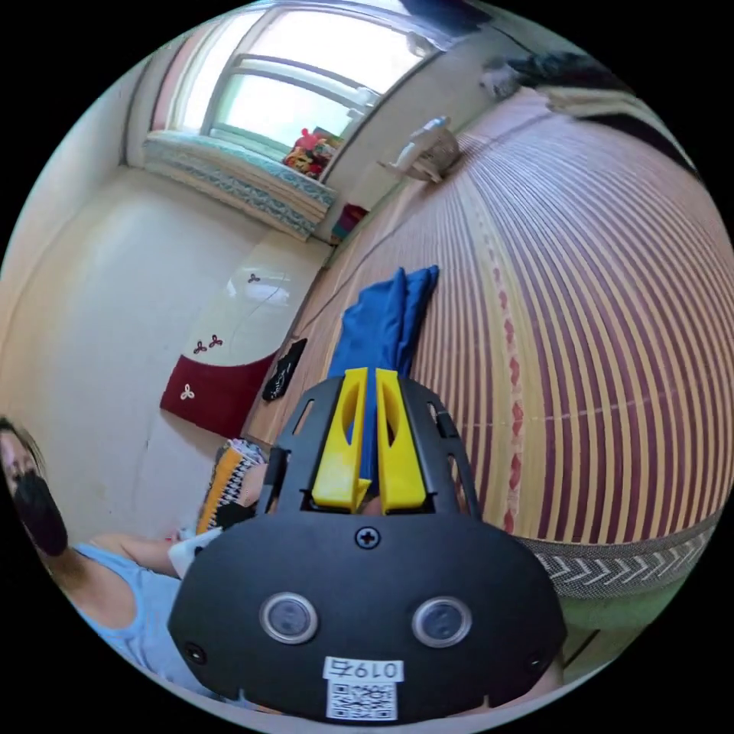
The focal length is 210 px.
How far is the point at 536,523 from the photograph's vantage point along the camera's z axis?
0.111 meters

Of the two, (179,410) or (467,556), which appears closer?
(467,556)

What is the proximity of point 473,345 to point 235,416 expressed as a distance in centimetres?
163.9

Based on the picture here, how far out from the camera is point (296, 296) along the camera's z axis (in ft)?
6.064

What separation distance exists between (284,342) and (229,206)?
190.9 centimetres

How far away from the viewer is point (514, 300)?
0.690ft

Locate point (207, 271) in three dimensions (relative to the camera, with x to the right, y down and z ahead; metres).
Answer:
(-1.476, -0.946, 1.505)

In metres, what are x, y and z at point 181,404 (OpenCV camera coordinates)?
(-1.368, 0.210, 1.207)

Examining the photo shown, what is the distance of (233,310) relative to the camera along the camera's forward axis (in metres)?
1.549

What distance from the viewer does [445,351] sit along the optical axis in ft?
0.949

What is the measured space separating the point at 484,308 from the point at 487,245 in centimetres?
13.1

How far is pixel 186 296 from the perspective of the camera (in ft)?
4.514

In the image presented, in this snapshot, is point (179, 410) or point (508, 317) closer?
point (508, 317)

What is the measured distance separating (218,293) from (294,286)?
27.98 inches

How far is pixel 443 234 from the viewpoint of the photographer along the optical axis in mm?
415

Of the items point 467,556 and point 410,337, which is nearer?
point 467,556

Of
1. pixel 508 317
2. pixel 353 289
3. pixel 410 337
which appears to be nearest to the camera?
pixel 508 317

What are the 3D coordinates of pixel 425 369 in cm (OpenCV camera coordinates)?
(8.4, -0.9, 31.1)

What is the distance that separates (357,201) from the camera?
5.465 ft

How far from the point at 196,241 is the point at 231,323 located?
42.80 inches

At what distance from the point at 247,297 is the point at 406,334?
1806 mm

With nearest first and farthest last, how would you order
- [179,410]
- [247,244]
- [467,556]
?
[467,556]
[179,410]
[247,244]

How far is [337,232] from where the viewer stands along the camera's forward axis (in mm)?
1992
